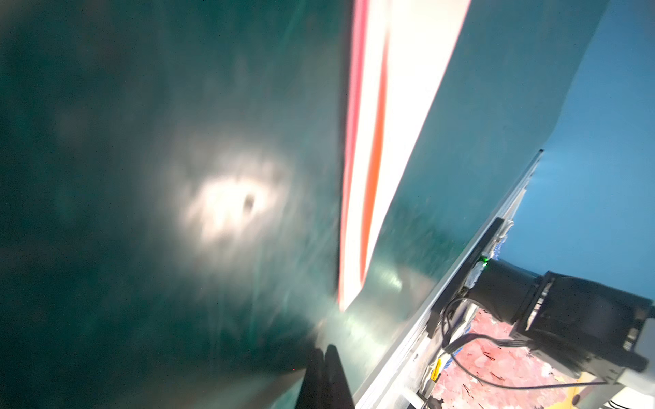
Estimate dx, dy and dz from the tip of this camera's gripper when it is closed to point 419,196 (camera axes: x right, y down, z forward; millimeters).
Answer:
(44, -58, 11)

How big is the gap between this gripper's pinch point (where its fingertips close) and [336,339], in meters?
0.013

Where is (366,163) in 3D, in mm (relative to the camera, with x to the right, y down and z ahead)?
(12, -14, 67)

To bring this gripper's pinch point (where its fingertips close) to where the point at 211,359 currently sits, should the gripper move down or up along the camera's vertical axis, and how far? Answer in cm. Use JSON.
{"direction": "up", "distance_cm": 1.8}

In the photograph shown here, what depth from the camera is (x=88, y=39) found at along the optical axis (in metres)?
0.025

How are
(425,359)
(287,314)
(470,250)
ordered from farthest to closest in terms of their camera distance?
(425,359)
(470,250)
(287,314)

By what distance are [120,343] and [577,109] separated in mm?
532

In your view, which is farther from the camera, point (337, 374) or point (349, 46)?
point (337, 374)

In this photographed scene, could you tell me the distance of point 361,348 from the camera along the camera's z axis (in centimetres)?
13.8

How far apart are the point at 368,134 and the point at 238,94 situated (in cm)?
3.6

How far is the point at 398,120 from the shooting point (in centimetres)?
6.9

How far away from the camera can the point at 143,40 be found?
1.08 inches

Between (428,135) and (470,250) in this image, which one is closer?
(428,135)

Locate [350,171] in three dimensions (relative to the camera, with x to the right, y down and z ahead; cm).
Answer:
(0.7, -1.1, 6.3)

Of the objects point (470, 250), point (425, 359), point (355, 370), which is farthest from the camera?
point (425, 359)

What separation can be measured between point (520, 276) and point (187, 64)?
0.368m

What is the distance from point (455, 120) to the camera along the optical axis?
9.6cm

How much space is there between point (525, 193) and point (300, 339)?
0.591 meters

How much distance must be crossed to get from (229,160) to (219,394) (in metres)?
0.062

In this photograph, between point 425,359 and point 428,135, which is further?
point 425,359

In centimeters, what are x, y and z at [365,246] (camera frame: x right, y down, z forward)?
(1.6, 1.2, 8.7)

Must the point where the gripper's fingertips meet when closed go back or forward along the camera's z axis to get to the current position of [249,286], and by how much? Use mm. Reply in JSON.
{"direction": "back", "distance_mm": 39}

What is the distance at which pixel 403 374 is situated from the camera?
0.887 feet

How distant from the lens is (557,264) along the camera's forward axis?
50.9cm

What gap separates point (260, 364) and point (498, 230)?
14.71 inches

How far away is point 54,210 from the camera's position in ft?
0.091

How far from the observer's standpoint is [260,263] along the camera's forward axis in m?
0.055
